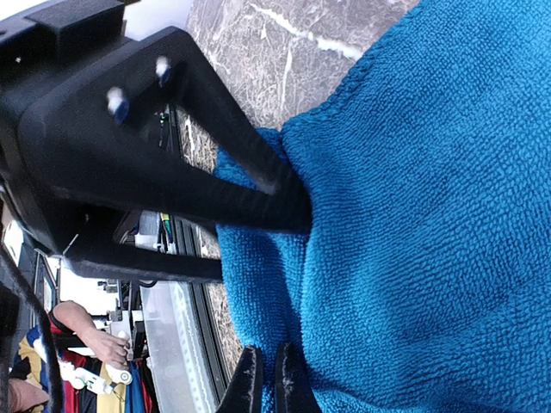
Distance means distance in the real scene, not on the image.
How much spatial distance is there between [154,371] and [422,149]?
0.662 meters

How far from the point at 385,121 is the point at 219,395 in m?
0.239

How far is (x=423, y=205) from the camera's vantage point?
66 mm

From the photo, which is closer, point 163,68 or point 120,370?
point 163,68

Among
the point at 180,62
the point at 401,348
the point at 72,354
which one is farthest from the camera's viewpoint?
the point at 72,354

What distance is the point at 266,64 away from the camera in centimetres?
16.0

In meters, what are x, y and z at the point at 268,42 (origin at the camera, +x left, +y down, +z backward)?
(0.000, -0.100, -0.160)

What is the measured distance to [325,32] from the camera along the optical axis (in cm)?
11.5

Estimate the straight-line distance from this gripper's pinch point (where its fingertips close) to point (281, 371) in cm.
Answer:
2.0

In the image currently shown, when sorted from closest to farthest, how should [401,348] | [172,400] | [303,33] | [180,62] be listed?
[401,348] < [180,62] < [303,33] < [172,400]

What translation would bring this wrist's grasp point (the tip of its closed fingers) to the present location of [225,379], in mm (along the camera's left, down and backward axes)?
(32, 81, -107)

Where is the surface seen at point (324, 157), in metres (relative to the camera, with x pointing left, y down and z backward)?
(-0.019, -0.017, -0.095)

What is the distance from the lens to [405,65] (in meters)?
0.069

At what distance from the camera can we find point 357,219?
8.3 cm

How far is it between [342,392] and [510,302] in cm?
5.2

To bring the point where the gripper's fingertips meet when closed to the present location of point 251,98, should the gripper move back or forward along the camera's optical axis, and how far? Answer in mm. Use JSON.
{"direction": "forward", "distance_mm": 82}

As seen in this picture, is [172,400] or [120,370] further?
[120,370]

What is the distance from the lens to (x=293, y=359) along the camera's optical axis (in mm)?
80

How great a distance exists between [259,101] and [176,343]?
30.6 centimetres

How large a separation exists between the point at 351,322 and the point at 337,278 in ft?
0.044

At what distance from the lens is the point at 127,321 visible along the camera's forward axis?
849 millimetres

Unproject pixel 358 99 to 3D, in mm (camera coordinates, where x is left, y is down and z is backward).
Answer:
(-28, -34, -85)

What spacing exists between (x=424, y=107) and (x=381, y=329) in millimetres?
59

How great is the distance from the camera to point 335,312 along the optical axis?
7.9cm

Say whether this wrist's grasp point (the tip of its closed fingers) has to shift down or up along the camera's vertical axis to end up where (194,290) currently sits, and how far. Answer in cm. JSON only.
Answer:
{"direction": "down", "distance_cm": 2.8}

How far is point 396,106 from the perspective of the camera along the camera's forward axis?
0.241 ft

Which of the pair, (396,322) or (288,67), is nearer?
(396,322)
